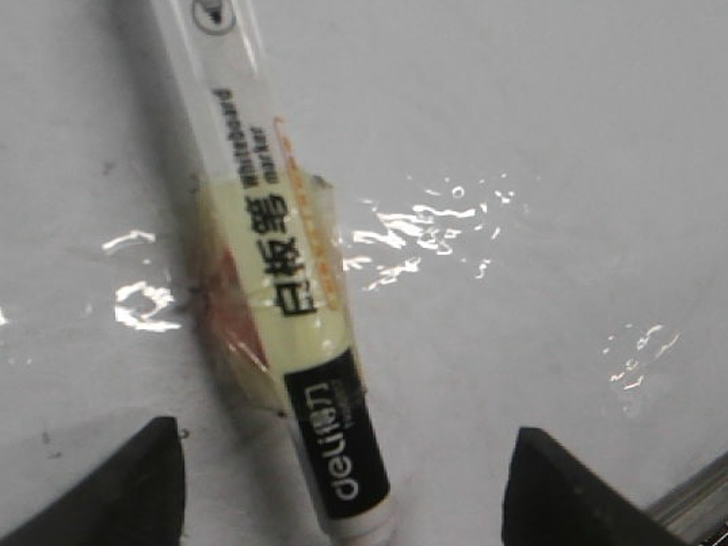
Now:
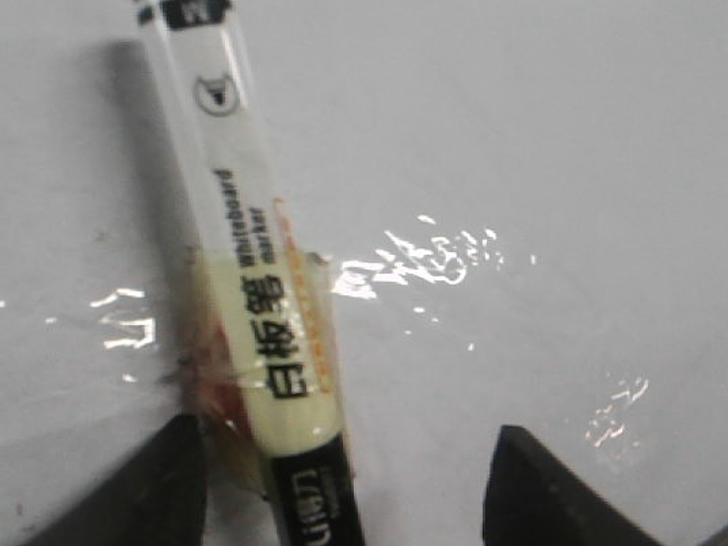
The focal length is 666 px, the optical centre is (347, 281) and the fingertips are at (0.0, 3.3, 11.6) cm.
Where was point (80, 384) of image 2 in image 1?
[95, 315]
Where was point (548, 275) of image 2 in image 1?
[556, 203]
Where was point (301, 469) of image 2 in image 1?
[313, 382]
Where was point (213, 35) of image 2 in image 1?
out of view
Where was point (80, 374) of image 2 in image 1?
[95, 306]
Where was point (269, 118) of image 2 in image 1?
[268, 46]
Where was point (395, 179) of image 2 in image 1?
[397, 111]
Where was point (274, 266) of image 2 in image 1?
[277, 185]
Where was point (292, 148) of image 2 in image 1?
[291, 77]
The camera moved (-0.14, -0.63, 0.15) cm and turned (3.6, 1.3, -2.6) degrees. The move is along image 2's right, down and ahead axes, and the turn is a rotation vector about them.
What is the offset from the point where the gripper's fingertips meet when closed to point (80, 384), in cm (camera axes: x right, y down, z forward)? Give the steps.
Match in image 1: (95, 315)
Lens distortion: small
With the camera's turn undone = (95, 315) rotated by (-3.6, -1.3, 2.6) degrees = (74, 346)
Shift in y = 346 - 384 = -38 px
Pixels from centre = 346 - 281 = 65 px
Depth = (focal length * move down - pixels from centre * move ahead) / shift = (666 * (-0.63) - 65 * 0.15) / (-38) = (-419.58 - 9.75) / (-38) = -429.33 / (-38) = 11.3 cm
Right of the camera = (x - centre x) * depth / focal length = (80 - 347) * 11.3 / 666 = -4.5 cm
Down from the camera = (y - centre y) * depth / focal length = (384 - 281) * 11.3 / 666 = 1.7 cm
Offset = (right, down, depth) - fingertips = (-4.5, 1.7, 11.3) - (0.0, 3.3, 11.6) = (-4.5, -1.6, -0.3) cm
Between the fingers? maybe
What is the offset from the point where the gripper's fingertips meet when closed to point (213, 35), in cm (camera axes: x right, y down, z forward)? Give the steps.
Match in image 1: out of view, so can't triangulate
Depth: about 10.0 cm
Right of the camera = (x - centre x) * depth / focal length = (213 - 347) * 10.0 / 666 = -2.0 cm
Down from the camera = (y - centre y) * depth / focal length = (35 - 281) * 10.0 / 666 = -3.7 cm
Offset = (right, down, depth) - fingertips = (-2.0, -3.7, 10.0) - (0.0, 3.3, 11.6) = (-2.0, -7.0, -1.6) cm
Between the fingers? no
